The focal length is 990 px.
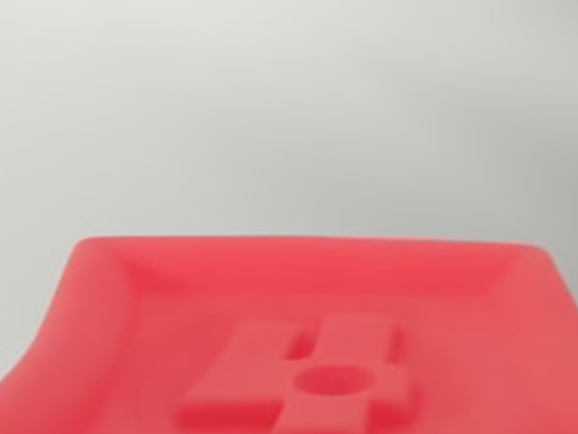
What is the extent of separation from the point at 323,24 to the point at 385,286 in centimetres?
16.5

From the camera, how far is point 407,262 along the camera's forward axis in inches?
4.31

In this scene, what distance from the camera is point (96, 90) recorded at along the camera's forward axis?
0.885ft

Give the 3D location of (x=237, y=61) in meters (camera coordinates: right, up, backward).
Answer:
(-0.014, 0.042, -0.267)

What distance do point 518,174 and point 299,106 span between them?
63 millimetres

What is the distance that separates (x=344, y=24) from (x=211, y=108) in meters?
0.042

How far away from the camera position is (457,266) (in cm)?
11.1

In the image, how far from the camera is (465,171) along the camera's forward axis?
0.892 feet

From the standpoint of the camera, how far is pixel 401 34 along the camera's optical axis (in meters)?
0.263

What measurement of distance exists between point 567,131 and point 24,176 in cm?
14.9

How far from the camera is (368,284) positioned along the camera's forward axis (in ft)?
0.358

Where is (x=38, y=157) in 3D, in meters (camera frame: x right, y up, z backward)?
(-0.069, 0.016, -0.275)

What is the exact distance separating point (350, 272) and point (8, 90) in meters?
0.186

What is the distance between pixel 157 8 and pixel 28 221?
7.0 centimetres

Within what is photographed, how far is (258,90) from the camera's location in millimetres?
268

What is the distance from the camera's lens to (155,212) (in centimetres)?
27.8

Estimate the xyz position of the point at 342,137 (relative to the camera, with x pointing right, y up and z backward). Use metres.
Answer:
(0.015, 0.022, -0.271)

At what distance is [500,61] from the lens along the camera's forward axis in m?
0.264
